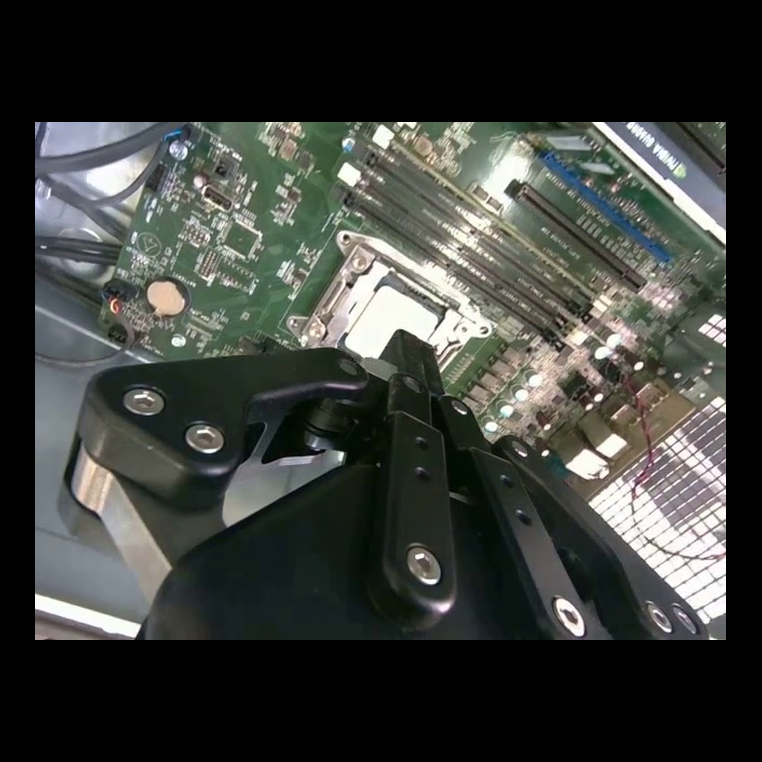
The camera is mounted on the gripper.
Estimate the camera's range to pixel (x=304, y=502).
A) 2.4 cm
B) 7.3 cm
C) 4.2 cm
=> B
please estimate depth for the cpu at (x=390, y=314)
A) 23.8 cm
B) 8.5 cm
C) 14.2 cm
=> A
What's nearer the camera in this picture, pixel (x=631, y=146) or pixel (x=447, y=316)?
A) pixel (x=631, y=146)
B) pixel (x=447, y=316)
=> A
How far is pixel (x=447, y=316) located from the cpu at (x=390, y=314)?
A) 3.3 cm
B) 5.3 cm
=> A
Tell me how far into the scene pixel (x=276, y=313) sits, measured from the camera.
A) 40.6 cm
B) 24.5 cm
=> B
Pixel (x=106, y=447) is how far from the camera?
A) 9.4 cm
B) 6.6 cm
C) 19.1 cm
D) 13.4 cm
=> B
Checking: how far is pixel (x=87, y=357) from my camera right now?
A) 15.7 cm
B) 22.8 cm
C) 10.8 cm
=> B
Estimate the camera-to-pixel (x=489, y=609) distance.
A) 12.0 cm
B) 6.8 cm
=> B
